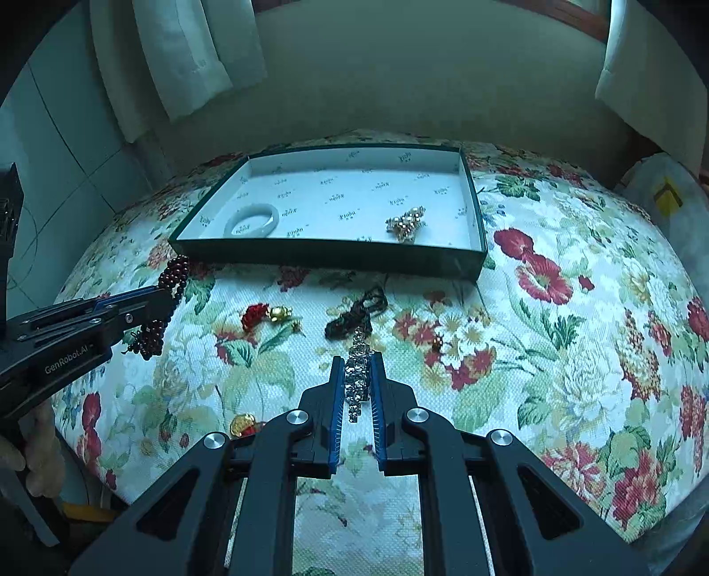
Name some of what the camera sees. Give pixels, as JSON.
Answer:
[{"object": "silvery crystal chain", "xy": [357, 377]}]

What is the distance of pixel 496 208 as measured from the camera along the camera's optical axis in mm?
276

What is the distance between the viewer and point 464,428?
0.15m

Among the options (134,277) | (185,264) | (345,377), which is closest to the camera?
(345,377)

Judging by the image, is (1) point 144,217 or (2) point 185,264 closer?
(2) point 185,264

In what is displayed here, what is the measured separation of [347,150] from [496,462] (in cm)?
38.4

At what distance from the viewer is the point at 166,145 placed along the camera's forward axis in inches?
22.24

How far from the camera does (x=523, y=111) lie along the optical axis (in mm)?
407

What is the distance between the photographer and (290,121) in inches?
20.18

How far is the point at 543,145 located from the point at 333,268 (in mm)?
593

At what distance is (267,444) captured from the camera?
64 millimetres

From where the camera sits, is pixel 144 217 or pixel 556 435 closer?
pixel 556 435

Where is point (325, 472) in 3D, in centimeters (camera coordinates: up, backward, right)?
(-5.0, -6.5, -0.9)

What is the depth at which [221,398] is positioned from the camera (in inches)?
6.88

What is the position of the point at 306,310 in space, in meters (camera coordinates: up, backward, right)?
(-0.011, -0.216, -0.041)

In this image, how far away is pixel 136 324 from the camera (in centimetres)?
12.0

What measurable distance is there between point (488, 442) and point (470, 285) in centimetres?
16.8

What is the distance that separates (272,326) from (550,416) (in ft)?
0.72
